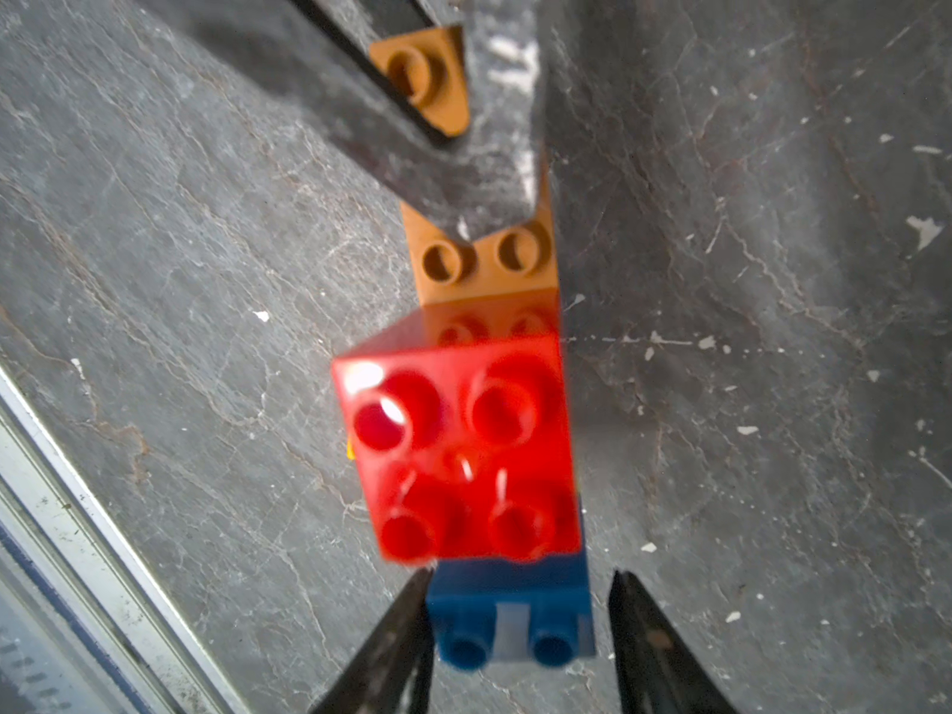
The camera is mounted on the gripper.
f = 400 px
Operator: how far left-right is the red brick at (467, 448) relative to the hand
Use m. Roughly is fine.
Robot: 0.01 meters to the left
Operator: i need the depth for the red brick at (467, 448)
Options: 0.09 meters | 0.04 meters | 0.06 meters
Robot: 0.06 meters
Operator: What is the up/down distance the TCP must travel in the tool frame to align with the red brick at (467, 448)?
Options: 0.05 meters up | 0.05 meters down
Robot: 0.05 meters up
